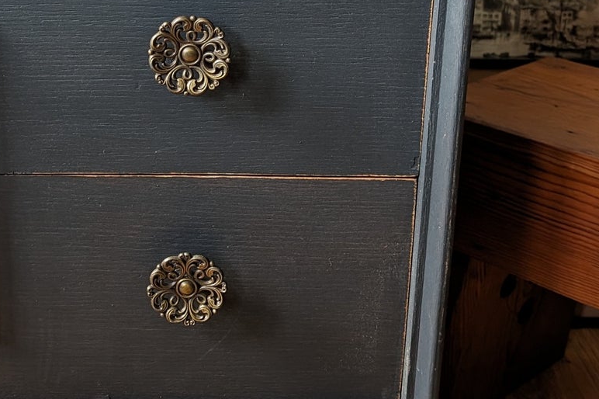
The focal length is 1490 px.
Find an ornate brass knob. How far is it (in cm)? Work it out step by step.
Pixel: (188, 55)
Opposite edges: (148, 44), (229, 67)
Size in pixels = sqrt((229 - 148)**2 + (67 - 44)**2) = 84 px
True size ~ 6.3 cm
Depth = focal length * true size / size in pixels = 1490 * 6.3 / 84 = 111.8 cm
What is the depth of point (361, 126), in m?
1.143
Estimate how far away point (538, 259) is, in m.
1.352
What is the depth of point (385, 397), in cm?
120.0
